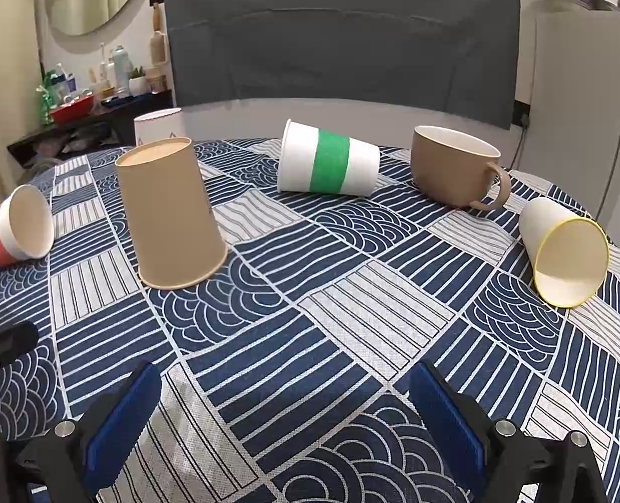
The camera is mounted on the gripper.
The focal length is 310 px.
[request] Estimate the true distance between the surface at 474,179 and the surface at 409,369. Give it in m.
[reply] That's roughly 0.21 meters.
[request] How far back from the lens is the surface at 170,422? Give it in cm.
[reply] Approximately 12 centimeters.
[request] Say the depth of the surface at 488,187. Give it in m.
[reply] It's roughly 0.28 meters from the lens.
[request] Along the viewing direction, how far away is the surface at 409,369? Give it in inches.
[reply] Its depth is about 6 inches.
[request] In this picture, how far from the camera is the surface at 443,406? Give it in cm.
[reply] Approximately 8 centimeters.
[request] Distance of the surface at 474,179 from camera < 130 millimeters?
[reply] nope
